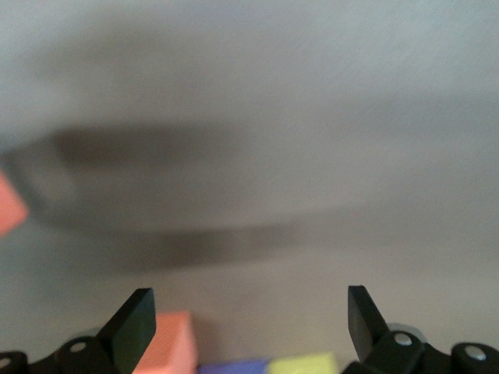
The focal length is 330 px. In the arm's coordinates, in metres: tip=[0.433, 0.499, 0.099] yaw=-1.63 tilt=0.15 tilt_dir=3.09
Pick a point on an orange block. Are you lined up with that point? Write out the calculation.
Orange block: at (171, 353)
Spot straight below the gripper: (258, 214)
Gap right in the image ≈ -0.067 m
Gap up in the image ≈ -0.093 m
Image right, in the arm's axes = (cos(yaw), sin(yaw)) = (cos(-1.63), sin(-1.63)) = (-0.059, -0.998)
Image up, in the arm's axes = (-sin(yaw), cos(yaw)) = (0.998, -0.059)
Move = gap right · image right + gap up · image up = -0.067 · (-0.059, -0.998) + (-0.093) · (0.998, -0.059) = (-0.089, 0.072) m
Goal = tip + move = (0.433, 0.499) + (-0.089, 0.072) = (0.344, 0.571) m
Length of the move = √((-0.089)² + 0.072²) = 0.114 m
Lined up (within 0.02 m)? 0.114 ≥ 0.02, so no
